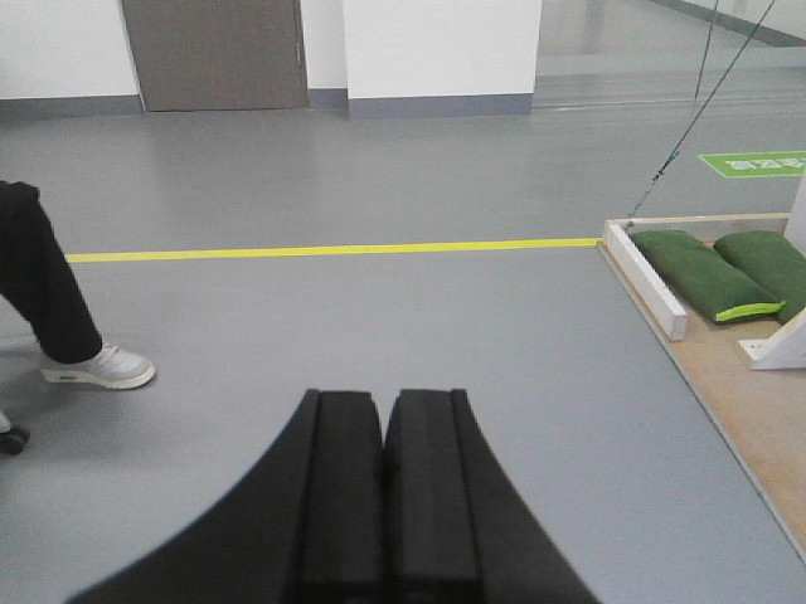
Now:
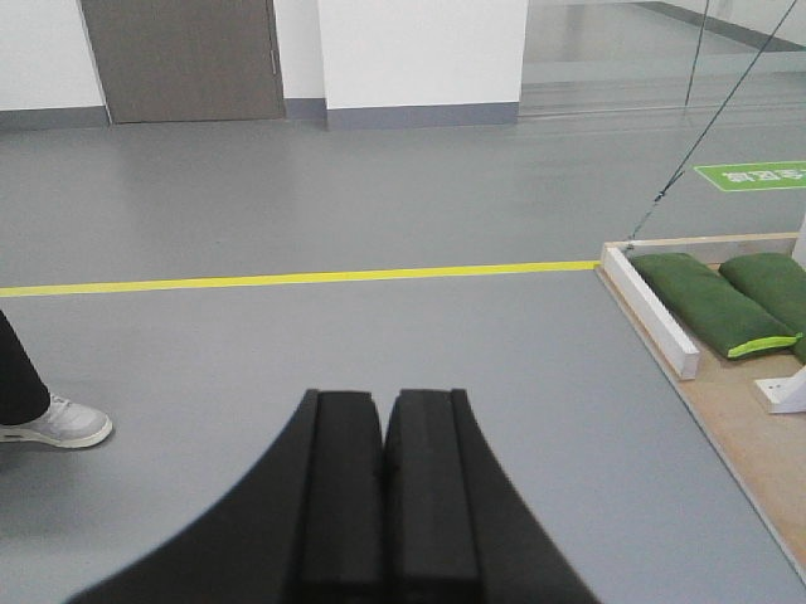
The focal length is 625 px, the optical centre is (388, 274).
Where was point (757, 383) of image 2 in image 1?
[740, 343]
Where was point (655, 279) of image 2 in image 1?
[652, 253]
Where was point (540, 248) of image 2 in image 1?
[547, 227]
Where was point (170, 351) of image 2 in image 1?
[204, 311]
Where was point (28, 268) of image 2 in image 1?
[73, 239]
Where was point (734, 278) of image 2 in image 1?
[726, 252]
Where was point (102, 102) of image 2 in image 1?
[137, 91]
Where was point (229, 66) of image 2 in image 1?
[257, 57]
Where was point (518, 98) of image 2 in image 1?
[532, 90]
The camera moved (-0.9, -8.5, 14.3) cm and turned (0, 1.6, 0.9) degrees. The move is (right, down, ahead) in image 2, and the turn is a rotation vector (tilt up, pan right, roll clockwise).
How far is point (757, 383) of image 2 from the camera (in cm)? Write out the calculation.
Match in image 1: (740, 343)
Lens distortion: small
Without the rotation = (740, 343) rotated by (0, -1.6, -0.9) degrees = (718, 337)
Shift in y = 337 - 383 = -46 px
Pixels from centre = 337 - 274 = 63 px
Depth = (focal length · move down - pixels from centre · move ahead) / shift = (625 · (-8.5) - 63 · 14.3) / (-46) = (-5312.5 - 900.9) / (-46) = -6213.4 / (-46) = 135.1 cm
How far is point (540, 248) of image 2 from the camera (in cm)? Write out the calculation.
Match in image 1: (547, 227)
Lens distortion: small
Without the rotation = (547, 227) rotated by (0, -1.6, -0.9) degrees = (528, 225)
Shift in y = 225 - 248 = -23 px
Pixels from centre = 225 - 274 = -49 px
Depth = (focal length · move down - pixels from centre · move ahead) / shift = (625 · (-8.5) - (-49) · 14.3) / (-23) = (-5312.5 - (-700.7)) / (-23) = -4611.8 / (-23) = 200.5 cm
